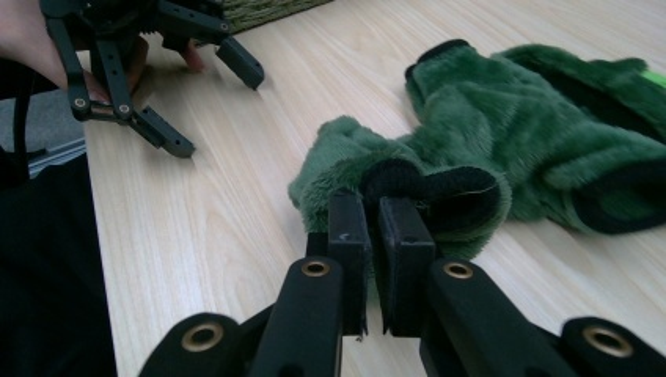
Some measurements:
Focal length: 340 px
Question: Based on this photo, what's the distance between the surface at (523,344) and the surface at (87,230)?
Answer: Estimated: 369 mm.

Question: how much farther is the surface at (85,230) compared to the surface at (157,178)
Answer: 73 mm, approximately.

Question: what depth is the surface at (523,344) at
Answer: 46 mm or so.

Question: How far from the camera would you say the surface at (261,165) is?
Answer: It's about 239 mm away.

Question: Estimate the real-world distance between the surface at (387,362) and the surface at (261,165).
Answer: Around 146 mm, point to point.

Question: Which one is less deep in the scene, the surface at (87,230) or the surface at (506,153)?
Answer: The surface at (506,153) is closer to the camera.

